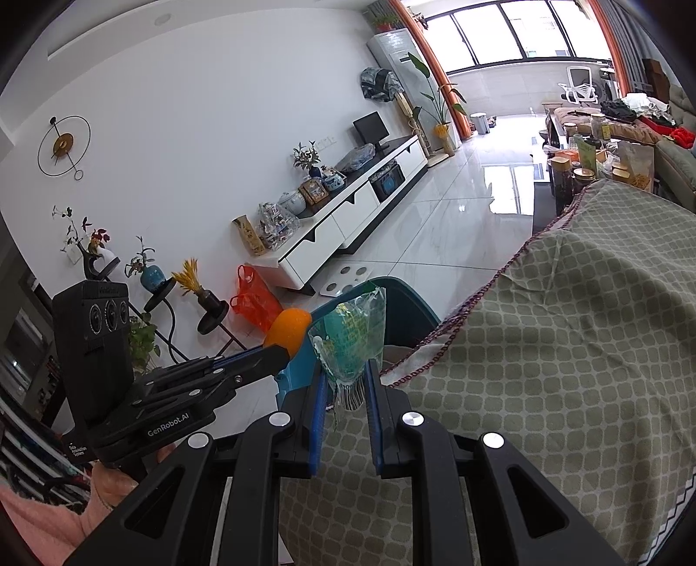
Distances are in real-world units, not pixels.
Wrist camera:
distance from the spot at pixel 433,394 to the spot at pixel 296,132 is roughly 214.8cm
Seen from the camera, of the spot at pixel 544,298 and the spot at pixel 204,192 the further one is the spot at pixel 204,192.
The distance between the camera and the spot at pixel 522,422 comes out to 10.4cm.
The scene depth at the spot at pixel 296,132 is 176.0cm.
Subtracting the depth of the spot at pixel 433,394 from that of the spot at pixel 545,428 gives -5.1cm.
